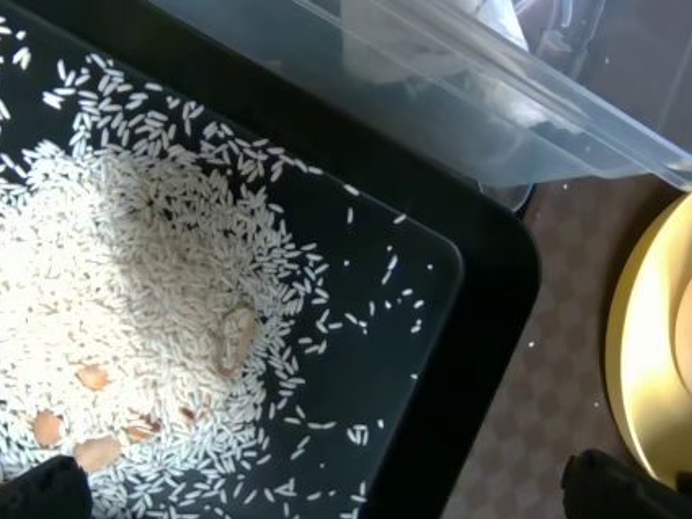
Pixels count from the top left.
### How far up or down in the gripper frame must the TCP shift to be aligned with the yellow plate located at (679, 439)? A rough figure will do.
12 cm down

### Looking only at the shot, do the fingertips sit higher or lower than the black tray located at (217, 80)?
Lower

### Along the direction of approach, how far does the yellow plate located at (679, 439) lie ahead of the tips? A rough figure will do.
14 cm

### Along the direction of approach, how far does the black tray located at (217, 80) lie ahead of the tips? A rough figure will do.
13 cm

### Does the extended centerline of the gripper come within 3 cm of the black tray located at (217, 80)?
No

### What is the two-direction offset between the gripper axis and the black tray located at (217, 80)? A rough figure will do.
4 cm left, 6 cm up

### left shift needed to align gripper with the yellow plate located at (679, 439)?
No

